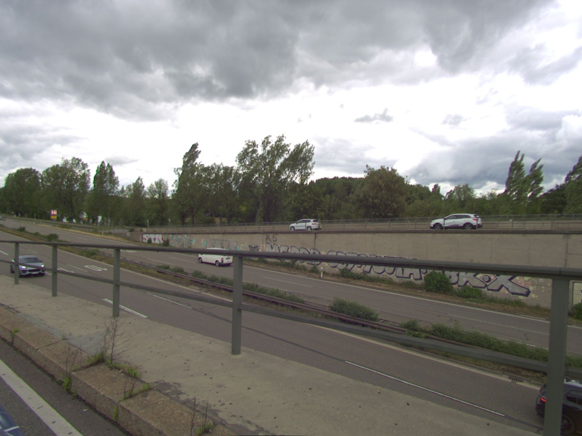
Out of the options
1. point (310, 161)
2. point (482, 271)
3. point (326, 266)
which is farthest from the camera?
point (310, 161)

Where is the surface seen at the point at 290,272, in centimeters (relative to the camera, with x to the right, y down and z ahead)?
(-9, 597, 4090)

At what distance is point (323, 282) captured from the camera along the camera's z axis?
36069 mm

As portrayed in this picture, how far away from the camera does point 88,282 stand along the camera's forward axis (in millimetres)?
30925

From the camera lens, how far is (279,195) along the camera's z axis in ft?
207

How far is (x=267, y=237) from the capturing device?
45.5 meters

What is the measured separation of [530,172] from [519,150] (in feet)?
19.7

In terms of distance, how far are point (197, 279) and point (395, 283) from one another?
1833cm

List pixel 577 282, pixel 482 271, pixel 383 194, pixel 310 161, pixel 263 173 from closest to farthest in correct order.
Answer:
1. pixel 577 282
2. pixel 482 271
3. pixel 383 194
4. pixel 263 173
5. pixel 310 161

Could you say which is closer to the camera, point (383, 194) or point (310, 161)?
point (383, 194)

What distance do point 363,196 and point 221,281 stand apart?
2341cm

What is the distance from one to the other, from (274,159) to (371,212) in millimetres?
22708

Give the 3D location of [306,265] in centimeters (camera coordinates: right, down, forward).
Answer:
(171, 519, 4155)

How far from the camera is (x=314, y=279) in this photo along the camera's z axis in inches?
1483

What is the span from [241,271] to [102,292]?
16.1 meters

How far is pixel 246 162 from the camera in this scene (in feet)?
220

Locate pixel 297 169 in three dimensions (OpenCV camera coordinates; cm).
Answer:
(113, -889, 6851)

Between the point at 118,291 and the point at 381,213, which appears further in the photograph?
the point at 381,213

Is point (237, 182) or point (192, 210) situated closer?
point (237, 182)

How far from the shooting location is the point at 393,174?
1854 inches

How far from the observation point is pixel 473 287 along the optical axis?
102ft

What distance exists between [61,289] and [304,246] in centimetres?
2430

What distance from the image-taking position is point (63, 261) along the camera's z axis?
42.7m
